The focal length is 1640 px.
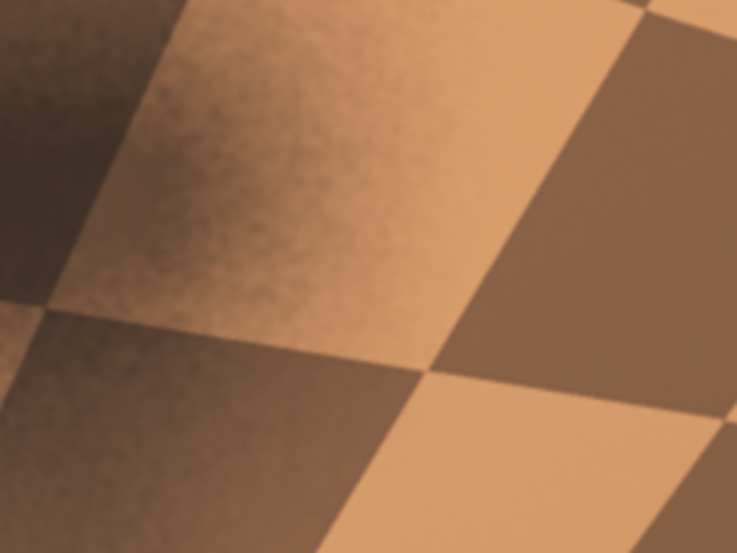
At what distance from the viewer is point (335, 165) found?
135 millimetres

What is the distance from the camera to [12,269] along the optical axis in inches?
5.07

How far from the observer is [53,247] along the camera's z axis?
12.9 cm

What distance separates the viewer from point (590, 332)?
16.0 centimetres
